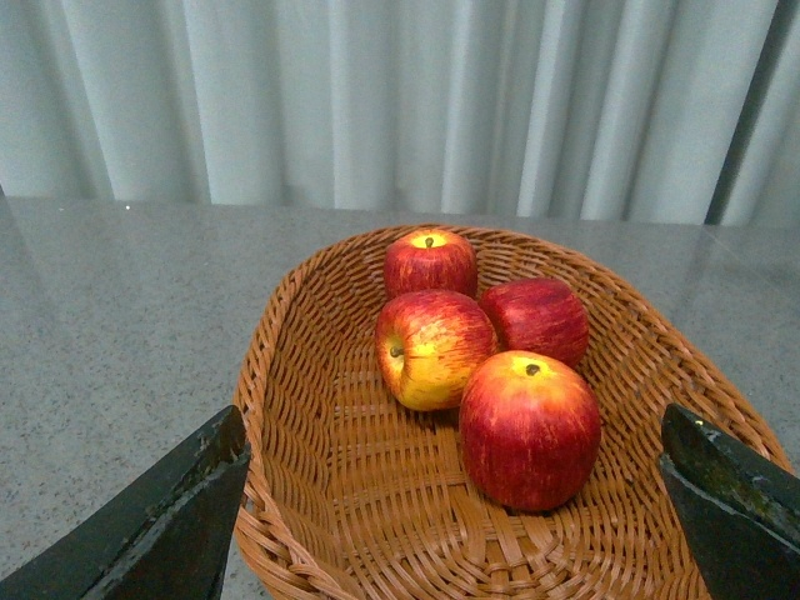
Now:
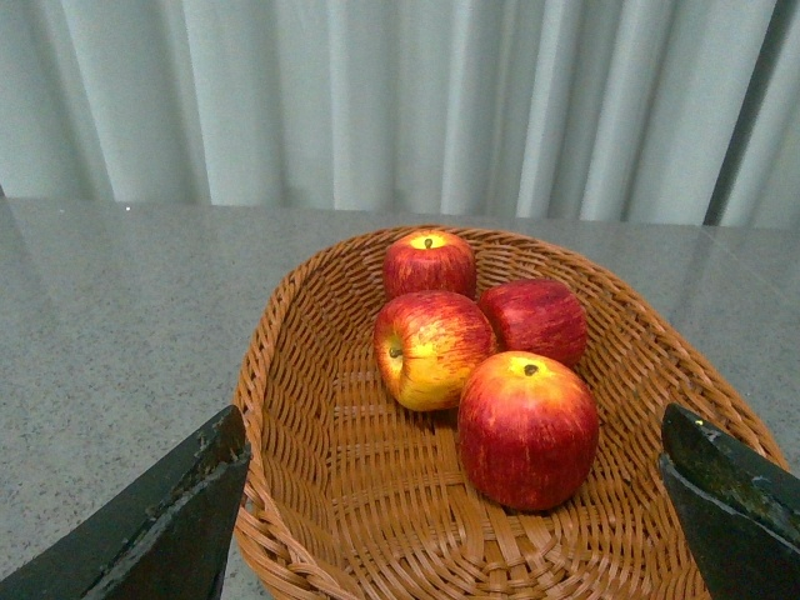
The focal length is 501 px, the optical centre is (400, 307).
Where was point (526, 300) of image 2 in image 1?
[528, 299]
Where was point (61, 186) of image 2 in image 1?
[61, 185]
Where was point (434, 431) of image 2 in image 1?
[435, 431]
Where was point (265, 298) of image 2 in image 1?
[265, 297]
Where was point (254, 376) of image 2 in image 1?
[254, 376]
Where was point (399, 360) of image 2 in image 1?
[400, 360]
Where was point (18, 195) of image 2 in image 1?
[17, 194]
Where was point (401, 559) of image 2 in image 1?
[402, 560]
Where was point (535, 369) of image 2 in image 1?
[537, 369]
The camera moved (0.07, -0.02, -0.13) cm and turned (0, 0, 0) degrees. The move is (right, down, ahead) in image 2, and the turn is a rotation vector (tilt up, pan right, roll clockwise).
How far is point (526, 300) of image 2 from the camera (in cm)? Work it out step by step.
Same point in image 1: (528, 299)
Lens distortion: small
Corrected for the turn = (528, 299) rotated by (0, 0, 0) degrees = (528, 299)
Shift in x = 528 - 526 = 2 px, too small to triangulate
Depth: about 29.4 cm
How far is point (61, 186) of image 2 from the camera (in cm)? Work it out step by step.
Same point in image 1: (61, 185)
Lens distortion: small
Corrected for the turn = (61, 185) rotated by (0, 0, 0) degrees = (61, 185)
Shift in y = 185 - 186 = -1 px, too small to triangulate
Depth: about 67.6 cm
